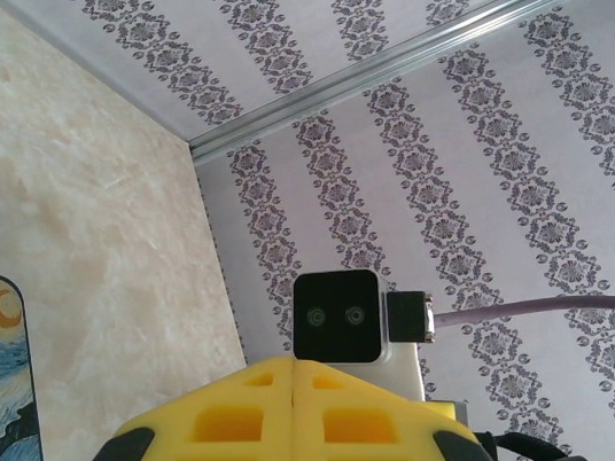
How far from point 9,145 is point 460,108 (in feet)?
2.061

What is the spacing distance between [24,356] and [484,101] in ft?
2.323

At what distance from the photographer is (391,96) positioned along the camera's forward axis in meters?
0.765

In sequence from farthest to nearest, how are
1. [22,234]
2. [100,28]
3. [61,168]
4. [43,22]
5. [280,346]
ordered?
[280,346]
[100,28]
[43,22]
[61,168]
[22,234]

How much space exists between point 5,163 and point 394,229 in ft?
1.747

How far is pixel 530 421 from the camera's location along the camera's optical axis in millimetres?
619

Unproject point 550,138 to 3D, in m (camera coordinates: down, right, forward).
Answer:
(-0.139, 0.364, 0.683)

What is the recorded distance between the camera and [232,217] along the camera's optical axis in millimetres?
796

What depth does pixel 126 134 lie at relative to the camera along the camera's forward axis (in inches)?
22.27

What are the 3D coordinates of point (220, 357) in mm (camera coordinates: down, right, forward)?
(166, -114, 591)

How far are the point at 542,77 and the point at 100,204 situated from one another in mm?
663

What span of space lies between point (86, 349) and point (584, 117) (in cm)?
72.0

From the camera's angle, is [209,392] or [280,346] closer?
[209,392]

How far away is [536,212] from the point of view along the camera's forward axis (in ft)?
2.194

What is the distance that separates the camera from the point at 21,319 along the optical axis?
225 mm

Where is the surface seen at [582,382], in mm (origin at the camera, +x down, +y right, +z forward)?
(201, 363, 612)

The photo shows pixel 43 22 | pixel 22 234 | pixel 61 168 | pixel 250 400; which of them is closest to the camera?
pixel 250 400

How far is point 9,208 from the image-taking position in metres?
0.341

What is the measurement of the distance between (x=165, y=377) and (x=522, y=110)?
63.2 centimetres

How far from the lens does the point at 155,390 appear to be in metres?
0.434

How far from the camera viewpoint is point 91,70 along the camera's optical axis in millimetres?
572

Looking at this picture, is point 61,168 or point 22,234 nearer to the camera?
point 22,234

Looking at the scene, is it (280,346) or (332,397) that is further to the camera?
(280,346)
